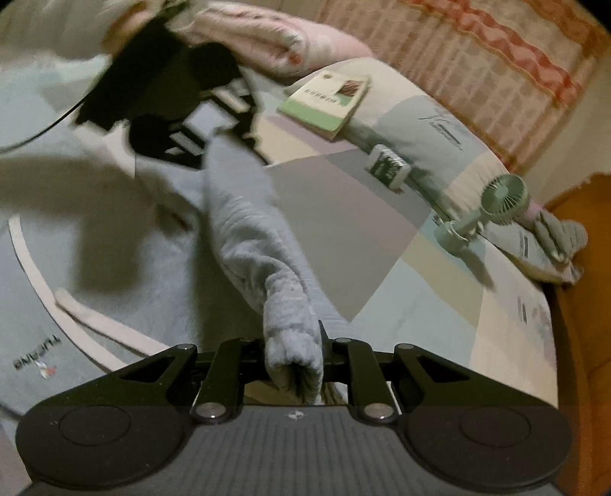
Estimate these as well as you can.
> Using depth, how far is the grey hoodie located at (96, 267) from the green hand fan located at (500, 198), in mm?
579mm.
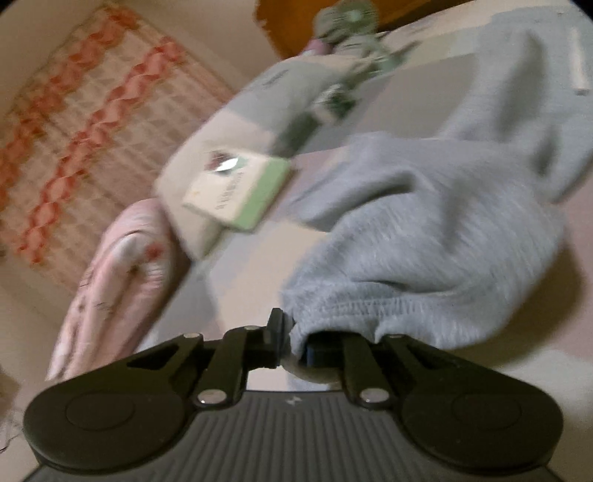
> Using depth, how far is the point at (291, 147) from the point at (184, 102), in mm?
1865mm.
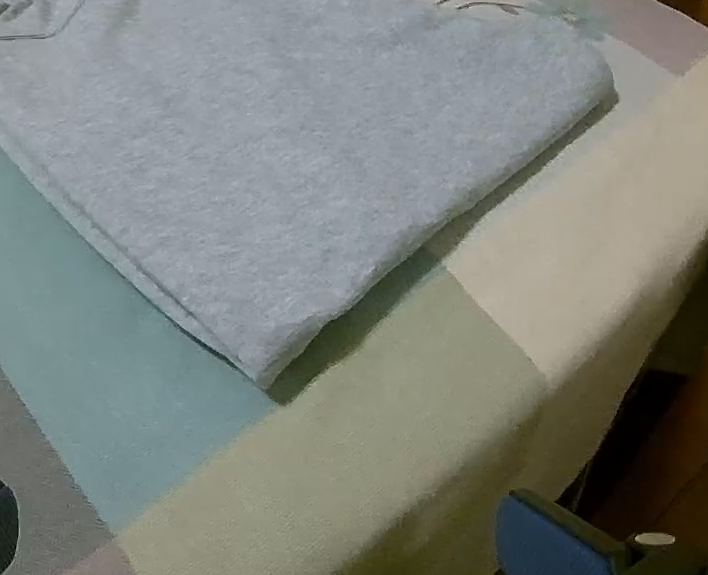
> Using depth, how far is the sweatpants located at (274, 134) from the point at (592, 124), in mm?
166mm.
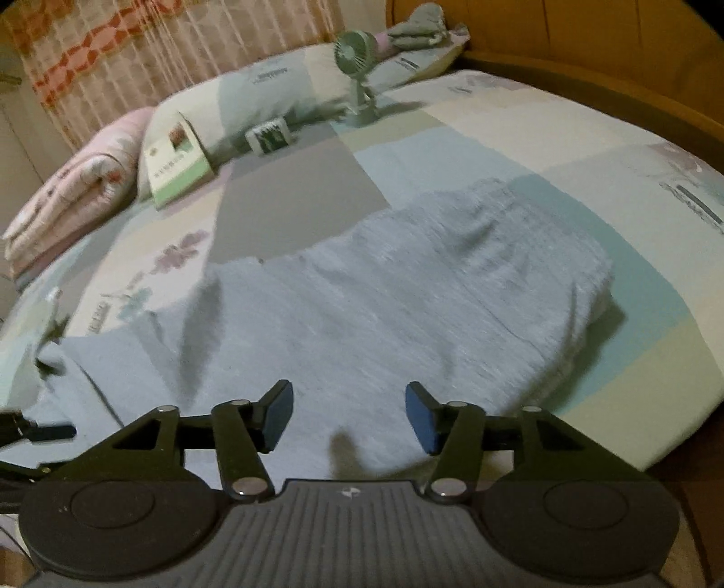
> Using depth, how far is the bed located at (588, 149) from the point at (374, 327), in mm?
378mm.
